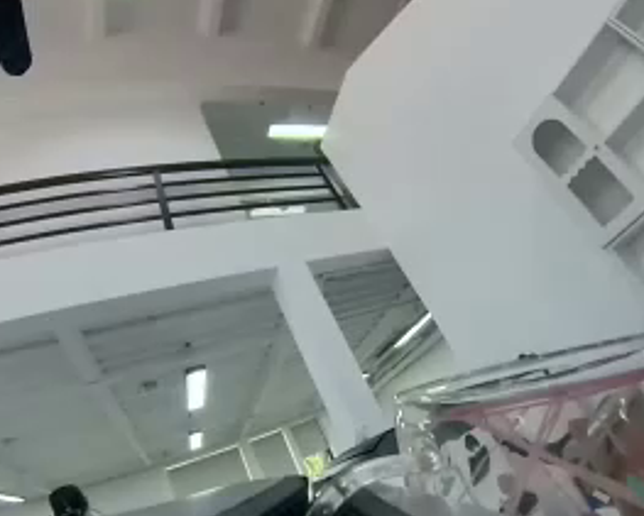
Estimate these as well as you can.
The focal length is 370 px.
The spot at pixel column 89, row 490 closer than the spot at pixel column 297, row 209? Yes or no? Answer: no
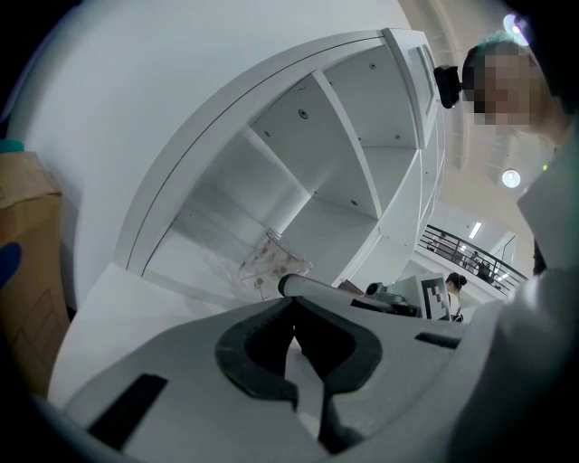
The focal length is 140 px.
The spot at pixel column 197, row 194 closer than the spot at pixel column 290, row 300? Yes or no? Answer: no
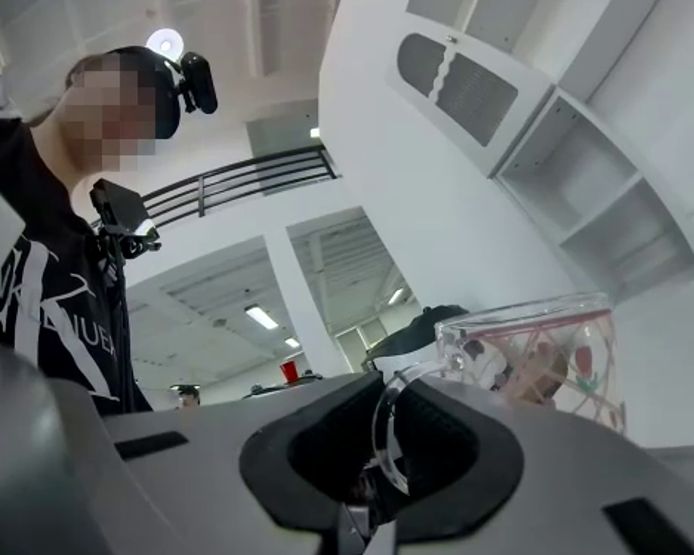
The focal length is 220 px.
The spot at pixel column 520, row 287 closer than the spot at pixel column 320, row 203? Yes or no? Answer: yes
